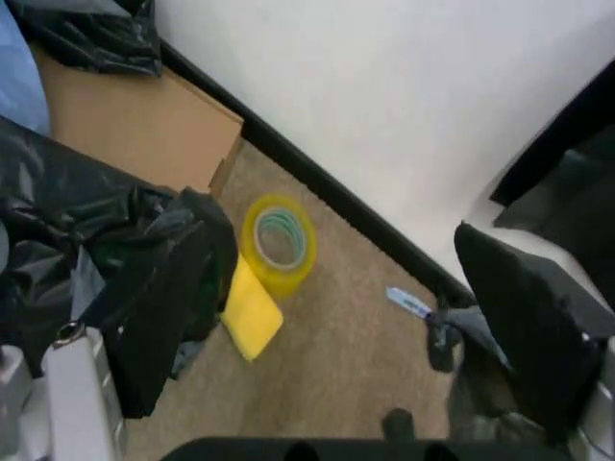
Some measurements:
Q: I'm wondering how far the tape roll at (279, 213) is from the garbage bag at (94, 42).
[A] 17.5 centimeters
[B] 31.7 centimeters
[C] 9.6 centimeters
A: B
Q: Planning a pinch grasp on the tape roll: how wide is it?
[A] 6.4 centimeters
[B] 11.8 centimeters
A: B
